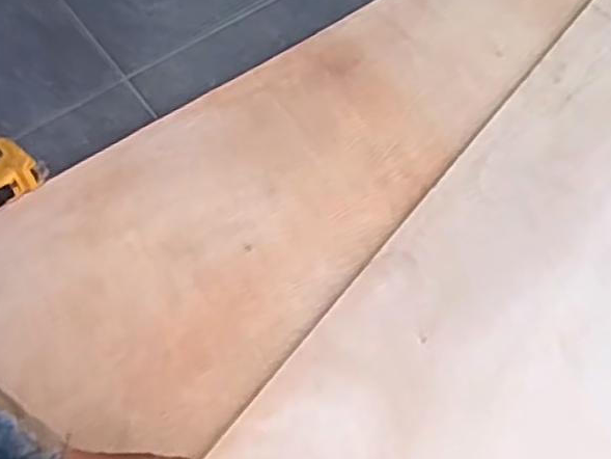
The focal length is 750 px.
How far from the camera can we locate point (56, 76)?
749 mm

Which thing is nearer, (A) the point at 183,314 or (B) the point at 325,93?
(A) the point at 183,314

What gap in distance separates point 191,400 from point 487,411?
0.824ft

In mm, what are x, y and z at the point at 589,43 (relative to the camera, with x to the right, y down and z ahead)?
(321, -213, 878)

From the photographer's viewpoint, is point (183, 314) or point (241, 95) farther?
point (241, 95)

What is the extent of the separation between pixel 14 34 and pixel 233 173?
0.951 feet

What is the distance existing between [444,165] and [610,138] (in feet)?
0.62

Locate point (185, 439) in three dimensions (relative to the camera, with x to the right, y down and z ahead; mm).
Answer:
(-97, 168, 608)

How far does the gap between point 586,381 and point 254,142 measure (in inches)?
14.53

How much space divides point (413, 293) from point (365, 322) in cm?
5.3

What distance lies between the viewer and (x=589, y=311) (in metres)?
0.73

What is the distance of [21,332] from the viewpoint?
61.5cm

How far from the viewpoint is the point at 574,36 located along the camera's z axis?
2.891 feet

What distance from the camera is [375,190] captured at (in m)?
0.75

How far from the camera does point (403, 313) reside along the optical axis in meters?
0.69

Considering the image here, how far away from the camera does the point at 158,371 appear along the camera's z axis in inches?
24.84

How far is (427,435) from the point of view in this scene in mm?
653

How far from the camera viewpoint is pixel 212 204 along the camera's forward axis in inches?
27.72

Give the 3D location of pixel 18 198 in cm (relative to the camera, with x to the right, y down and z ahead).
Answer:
(-26.2, -2.7, 66.1)

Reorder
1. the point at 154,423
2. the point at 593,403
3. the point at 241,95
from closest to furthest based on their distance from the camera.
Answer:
the point at 154,423, the point at 593,403, the point at 241,95

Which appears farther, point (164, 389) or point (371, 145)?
point (371, 145)

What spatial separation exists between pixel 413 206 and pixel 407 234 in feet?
0.12

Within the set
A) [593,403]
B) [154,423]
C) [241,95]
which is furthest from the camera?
[241,95]
